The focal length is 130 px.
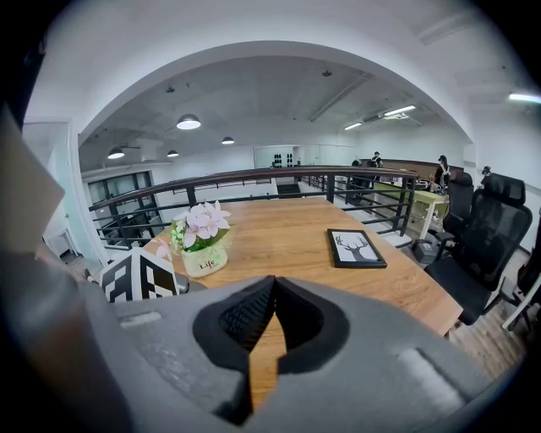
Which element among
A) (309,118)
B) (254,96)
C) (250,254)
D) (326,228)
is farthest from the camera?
(309,118)

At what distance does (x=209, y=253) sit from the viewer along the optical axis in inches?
11.87

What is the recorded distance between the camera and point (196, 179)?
99.4 cm

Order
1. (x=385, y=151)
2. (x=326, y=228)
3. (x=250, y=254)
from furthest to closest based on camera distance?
1. (x=385, y=151)
2. (x=326, y=228)
3. (x=250, y=254)

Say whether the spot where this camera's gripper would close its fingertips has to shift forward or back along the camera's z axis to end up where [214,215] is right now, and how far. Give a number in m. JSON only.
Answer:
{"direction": "forward", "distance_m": 0.177}

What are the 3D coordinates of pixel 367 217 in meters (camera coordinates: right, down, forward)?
(1.754, 0.062, 2.063)

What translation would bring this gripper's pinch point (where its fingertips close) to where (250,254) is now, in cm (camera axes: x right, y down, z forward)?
(-6.2, 7.4, 29.1)

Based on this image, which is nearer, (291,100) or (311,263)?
(311,263)

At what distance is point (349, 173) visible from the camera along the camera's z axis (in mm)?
1038

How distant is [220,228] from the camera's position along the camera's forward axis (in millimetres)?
268

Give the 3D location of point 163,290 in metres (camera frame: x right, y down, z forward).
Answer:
(-0.109, 0.076, 0.094)

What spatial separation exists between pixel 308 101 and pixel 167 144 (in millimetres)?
5987

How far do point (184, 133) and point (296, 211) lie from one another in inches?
239.14

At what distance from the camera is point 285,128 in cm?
481.2

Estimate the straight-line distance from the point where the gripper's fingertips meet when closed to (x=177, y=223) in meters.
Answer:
0.261

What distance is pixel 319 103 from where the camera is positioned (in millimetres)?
3530

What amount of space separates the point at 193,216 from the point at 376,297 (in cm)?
44.2

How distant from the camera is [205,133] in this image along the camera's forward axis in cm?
440.1

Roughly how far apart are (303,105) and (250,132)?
2.333 m

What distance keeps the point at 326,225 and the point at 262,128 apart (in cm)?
552.6

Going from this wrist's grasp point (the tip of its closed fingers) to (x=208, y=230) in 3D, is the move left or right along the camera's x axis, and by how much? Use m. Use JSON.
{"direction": "left", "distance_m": 0.125}

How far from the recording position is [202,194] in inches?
207.40

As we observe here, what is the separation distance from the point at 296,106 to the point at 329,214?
495.7cm

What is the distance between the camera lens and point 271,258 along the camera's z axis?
1.226 ft

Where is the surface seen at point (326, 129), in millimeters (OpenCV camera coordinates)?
(2456, -3830, 4950)

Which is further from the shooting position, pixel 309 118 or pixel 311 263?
pixel 309 118

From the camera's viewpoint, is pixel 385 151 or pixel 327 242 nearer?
pixel 327 242
